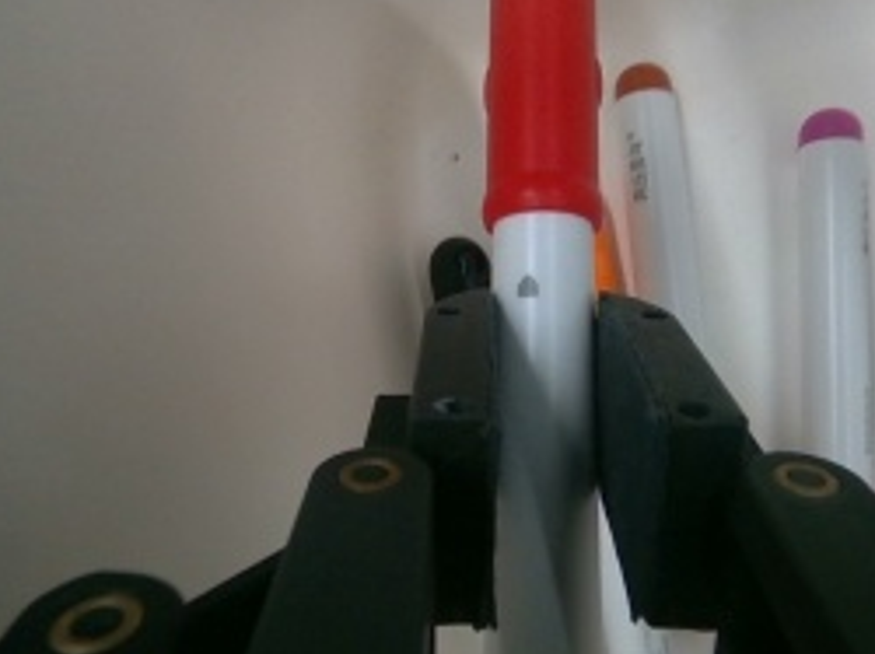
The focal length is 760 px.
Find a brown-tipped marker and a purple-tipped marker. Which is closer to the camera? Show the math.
Brown-tipped marker: at (656, 194), depth: about 19.2 cm
Purple-tipped marker: at (834, 281), depth: about 17.0 cm
Depths: 17.0 < 19.2
Closer to the camera: purple-tipped marker
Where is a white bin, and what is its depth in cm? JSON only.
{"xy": [127, 229], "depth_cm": 9.1}
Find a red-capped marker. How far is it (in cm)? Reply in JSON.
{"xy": [540, 229], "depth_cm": 10.3}
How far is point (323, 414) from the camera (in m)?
0.136
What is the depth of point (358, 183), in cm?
17.4
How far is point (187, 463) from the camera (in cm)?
9.2
